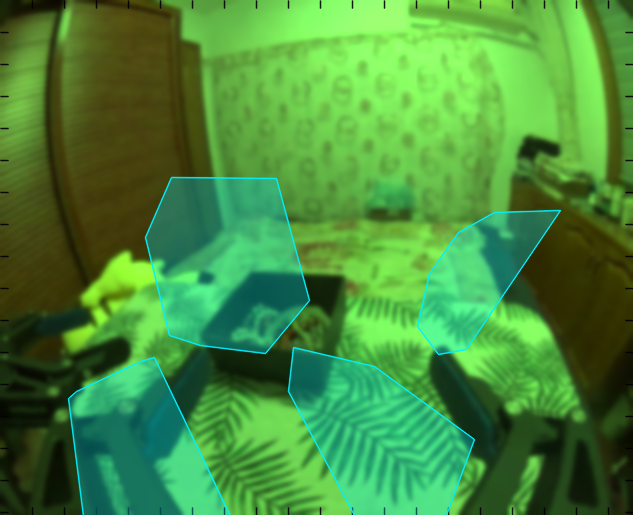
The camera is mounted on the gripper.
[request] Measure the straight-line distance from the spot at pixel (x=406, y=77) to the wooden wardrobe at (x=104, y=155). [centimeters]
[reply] ~193.1 centimetres
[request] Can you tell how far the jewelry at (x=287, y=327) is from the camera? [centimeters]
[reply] Around 29.9 centimetres.
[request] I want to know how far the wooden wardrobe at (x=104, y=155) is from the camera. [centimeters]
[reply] I'd estimate 75.3 centimetres.
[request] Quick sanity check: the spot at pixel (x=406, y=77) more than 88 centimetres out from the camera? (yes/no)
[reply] yes
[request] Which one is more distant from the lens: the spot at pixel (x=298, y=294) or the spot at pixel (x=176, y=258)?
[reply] The spot at pixel (x=176, y=258), by depth.
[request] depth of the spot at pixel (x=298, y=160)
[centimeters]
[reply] 207.3 centimetres.
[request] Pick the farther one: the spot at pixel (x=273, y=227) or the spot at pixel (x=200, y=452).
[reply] The spot at pixel (x=273, y=227) lies farther out.
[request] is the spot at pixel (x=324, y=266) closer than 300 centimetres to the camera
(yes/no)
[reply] yes
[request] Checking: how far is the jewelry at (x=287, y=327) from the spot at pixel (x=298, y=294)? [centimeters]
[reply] My estimate is 5.6 centimetres.
